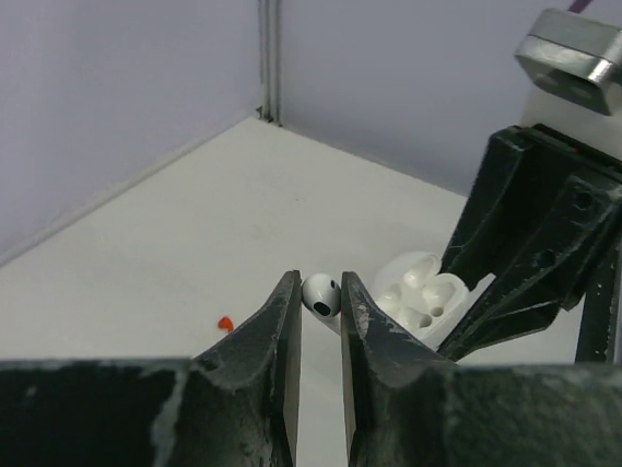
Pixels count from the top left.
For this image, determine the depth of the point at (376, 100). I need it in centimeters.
approximately 82.3 cm
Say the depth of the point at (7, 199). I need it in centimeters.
approximately 56.5 cm
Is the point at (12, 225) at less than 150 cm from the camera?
yes
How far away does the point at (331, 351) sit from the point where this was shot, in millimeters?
approximately 513 mm
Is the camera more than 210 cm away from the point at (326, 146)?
no
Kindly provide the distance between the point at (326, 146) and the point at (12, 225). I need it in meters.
approximately 0.537 m
